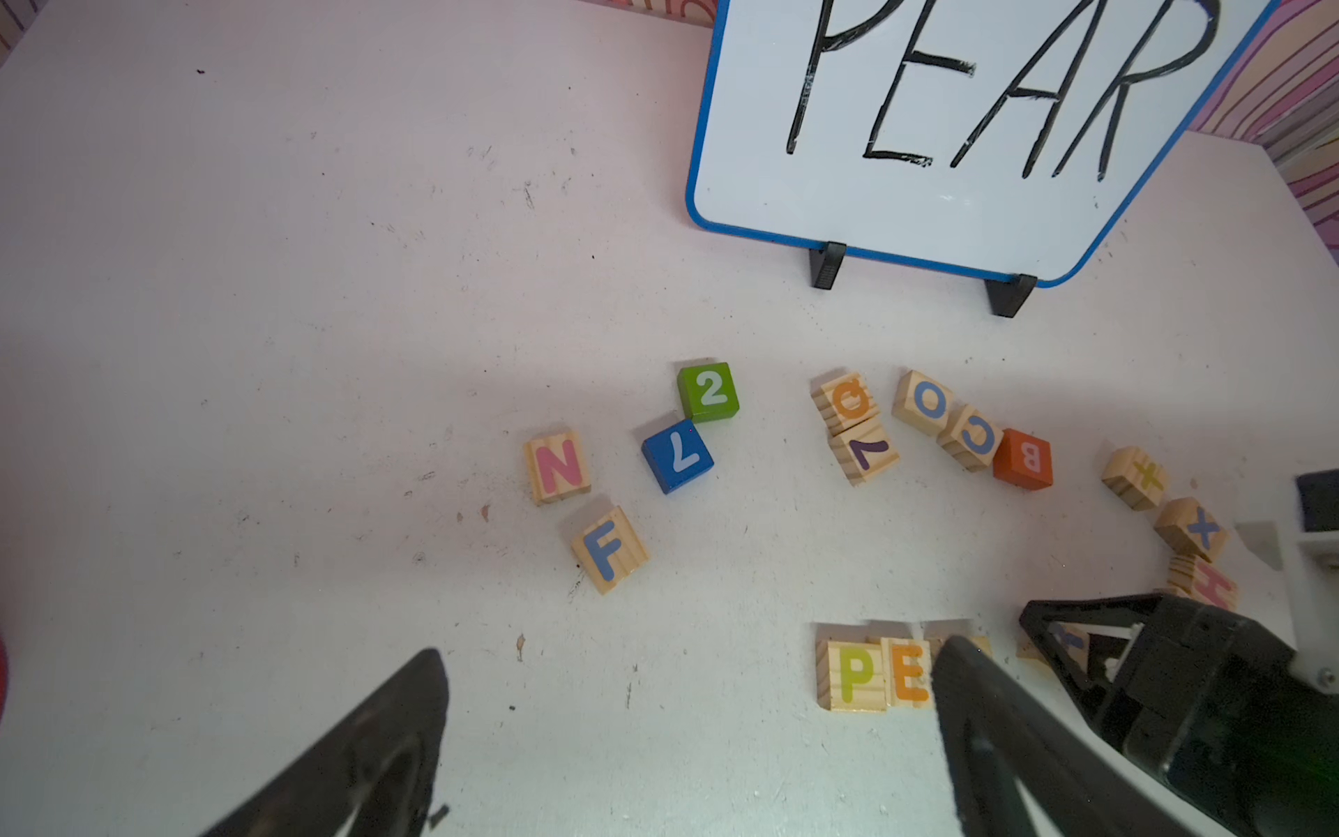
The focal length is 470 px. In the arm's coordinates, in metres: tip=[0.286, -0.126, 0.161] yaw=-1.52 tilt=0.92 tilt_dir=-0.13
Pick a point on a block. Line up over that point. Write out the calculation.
Block: pixel (676, 455)
Spot straight below the gripper: (602, 655)
Offset right in the image ≈ 0.033 m
Offset up in the image ≈ 0.091 m
Image right, in the arm's axes = (cos(yaw), sin(yaw)) = (cos(-1.52), sin(-1.52)) = (0.051, -0.999)
Image up, in the arm's axes = (-sin(yaw), cos(yaw)) = (0.999, 0.051)
Move = offset right * image right + offset up * image up = 0.033 * (0.051, -0.999) + 0.091 * (0.999, 0.051) = (0.093, -0.028) m
New position = tip + move = (0.286, -0.126) + (0.093, -0.028) = (0.379, -0.154) m
Distance to move = sqrt(0.093^2 + (-0.028)^2) = 0.097 m
Lined up before moving (within 0.02 m)? 0.097 >= 0.02, so no
